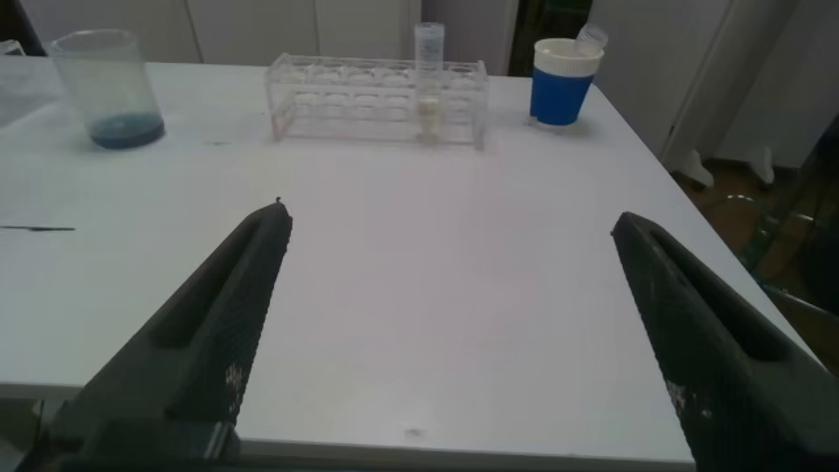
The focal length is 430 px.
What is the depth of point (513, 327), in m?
0.29
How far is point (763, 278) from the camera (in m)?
1.22
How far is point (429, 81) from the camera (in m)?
0.45
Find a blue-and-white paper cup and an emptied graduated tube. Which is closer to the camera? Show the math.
Blue-and-white paper cup: pixel (564, 70), depth ≈ 47.1 cm
Emptied graduated tube: pixel (429, 32), depth ≈ 42.4 cm
Comparison: 42.4 < 47.1
Closer: emptied graduated tube
